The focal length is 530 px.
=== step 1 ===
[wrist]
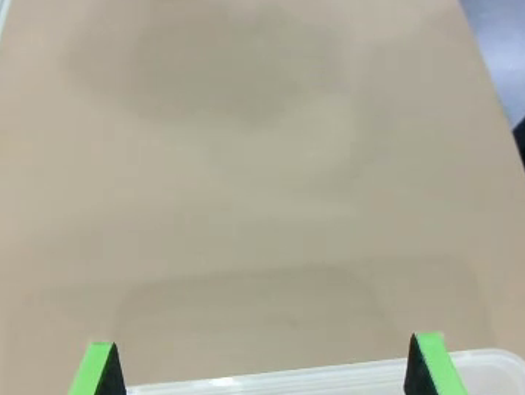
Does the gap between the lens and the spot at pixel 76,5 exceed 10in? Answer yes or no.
Yes.

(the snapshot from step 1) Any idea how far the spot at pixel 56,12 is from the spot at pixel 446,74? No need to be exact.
20in.

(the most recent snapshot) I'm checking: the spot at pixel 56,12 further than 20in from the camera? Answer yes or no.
Yes.

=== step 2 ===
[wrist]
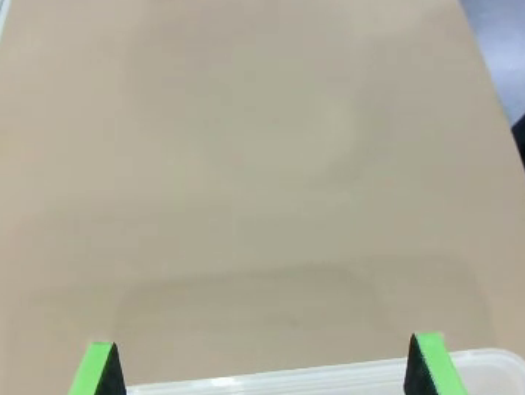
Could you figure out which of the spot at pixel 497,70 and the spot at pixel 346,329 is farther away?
The spot at pixel 497,70.

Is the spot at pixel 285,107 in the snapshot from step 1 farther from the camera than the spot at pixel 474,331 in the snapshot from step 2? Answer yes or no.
Yes.

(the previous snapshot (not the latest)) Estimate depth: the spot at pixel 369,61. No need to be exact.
23in.

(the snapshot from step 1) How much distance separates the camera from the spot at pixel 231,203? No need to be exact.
20in.

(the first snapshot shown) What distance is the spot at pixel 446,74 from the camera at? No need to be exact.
23in.

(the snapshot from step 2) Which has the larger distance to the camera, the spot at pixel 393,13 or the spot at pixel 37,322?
The spot at pixel 393,13.

